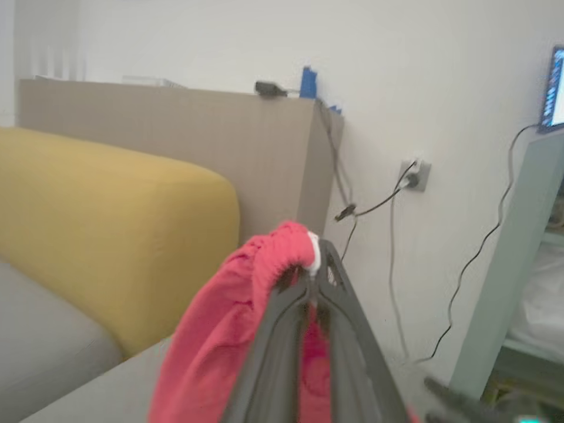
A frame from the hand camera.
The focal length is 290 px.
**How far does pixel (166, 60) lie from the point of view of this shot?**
1326mm

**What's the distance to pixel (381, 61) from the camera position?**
913mm

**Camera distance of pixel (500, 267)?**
691mm

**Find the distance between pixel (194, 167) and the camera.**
766mm

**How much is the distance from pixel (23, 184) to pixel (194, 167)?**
472mm

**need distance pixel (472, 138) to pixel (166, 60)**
1270mm

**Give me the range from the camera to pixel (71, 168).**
745mm

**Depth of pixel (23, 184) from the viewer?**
812mm

